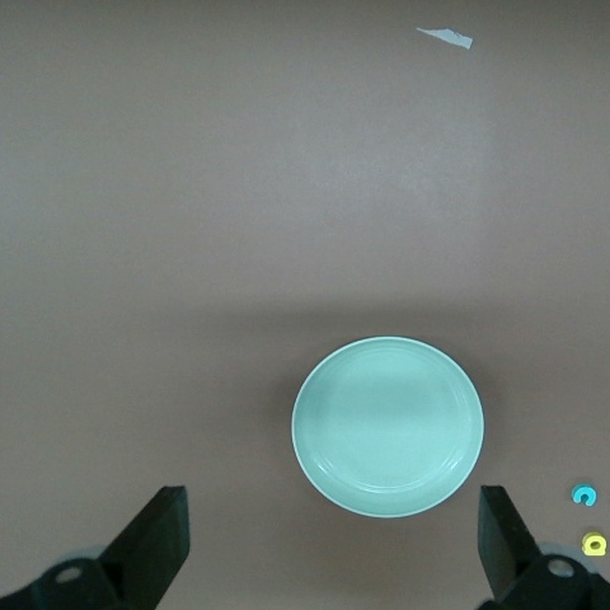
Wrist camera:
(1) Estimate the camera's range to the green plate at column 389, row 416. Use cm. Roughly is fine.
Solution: 53
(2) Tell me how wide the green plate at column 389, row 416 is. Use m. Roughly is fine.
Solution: 0.20
